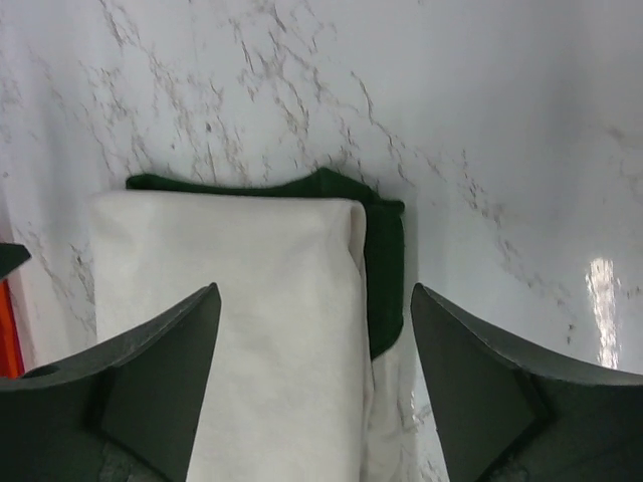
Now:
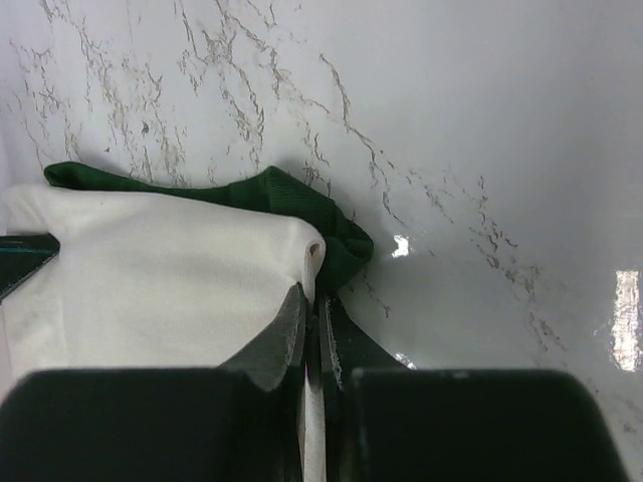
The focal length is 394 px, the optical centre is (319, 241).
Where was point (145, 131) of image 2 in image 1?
[207, 130]
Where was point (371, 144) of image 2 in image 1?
[388, 132]
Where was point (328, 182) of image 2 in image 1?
[358, 159]
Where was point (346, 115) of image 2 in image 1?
[370, 113]
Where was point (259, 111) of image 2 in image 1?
[305, 112]
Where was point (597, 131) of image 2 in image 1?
[532, 117]
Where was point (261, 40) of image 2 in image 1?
[306, 62]
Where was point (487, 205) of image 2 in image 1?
[468, 168]
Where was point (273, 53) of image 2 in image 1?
[315, 71]
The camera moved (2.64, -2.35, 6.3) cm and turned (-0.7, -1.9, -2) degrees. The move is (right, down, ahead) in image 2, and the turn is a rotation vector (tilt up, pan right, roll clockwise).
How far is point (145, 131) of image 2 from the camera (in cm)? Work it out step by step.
Same point in image 1: (207, 130)
Lens distortion: small
With the camera's turn undone = (207, 130) rotated by (0.7, 1.9, 2) degrees = (225, 122)
Disparity in x = 225 - 145 = 80 px
Pixels from centre = 225 - 319 = -94 px
Depth = (focal length * move right - pixels from centre * move ahead) / disparity = (394 * 2.64 - (-94) * 6.3) / 80 = (1040.16 - (-592.2)) / 80 = 1632.36 / 80 = 20.4 cm
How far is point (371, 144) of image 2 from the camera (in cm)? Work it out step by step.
Same point in image 1: (388, 132)
Lens distortion: small
With the camera's turn undone = (388, 132) rotated by (0.7, 1.9, 2) degrees = (406, 129)
Disparity in x = 406 - 371 = 35 px
Pixels from centre = 406 - 319 = 87 px
Depth = (focal length * move right - pixels from centre * move ahead) / disparity = (394 * 2.64 - 87 * 6.3) / 35 = (1040.16 - 548.1) / 35 = 492.06 / 35 = 14.1 cm
